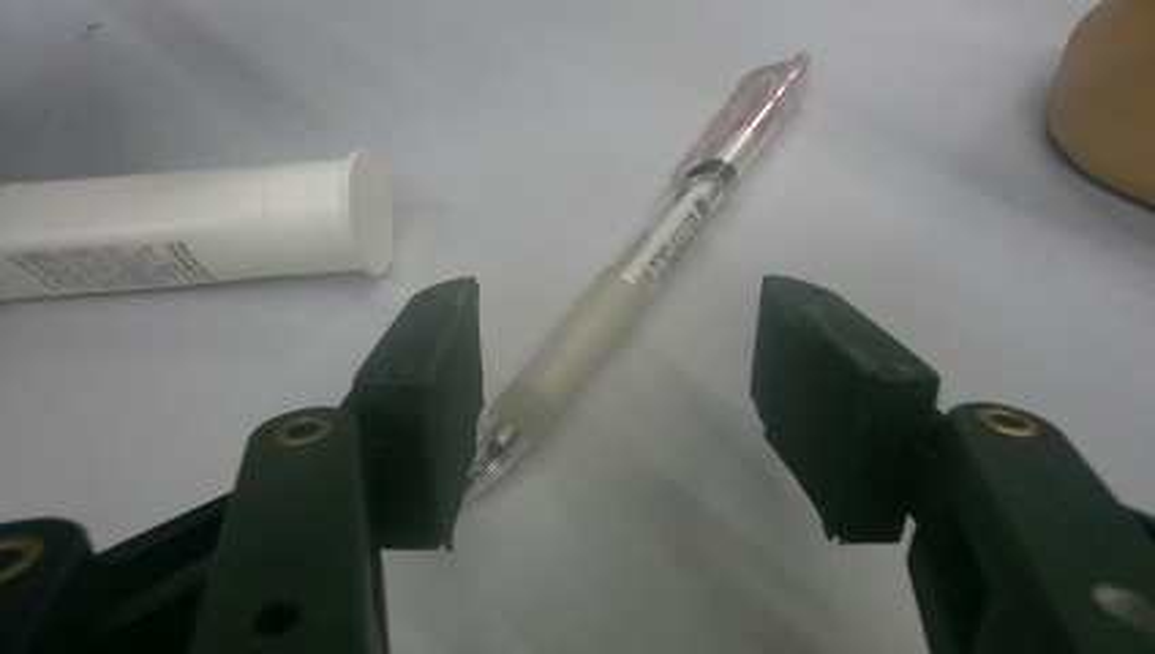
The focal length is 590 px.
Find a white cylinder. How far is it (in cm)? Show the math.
Pixel: (134, 232)
Endpoints: (191, 173), (198, 282)
Size in pixels = √((198 - 191)² + (282 - 173)²) = 109 px
Actual size ≈ 2.3 cm
Depth = focal length · actual size / size in pixels = 590 · 2.3 / 109 = 12.4 cm
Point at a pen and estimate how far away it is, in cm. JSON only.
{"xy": [532, 401], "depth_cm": 11.1}
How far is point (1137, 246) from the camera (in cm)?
13.8
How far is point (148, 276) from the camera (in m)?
0.13
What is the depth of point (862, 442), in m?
0.07
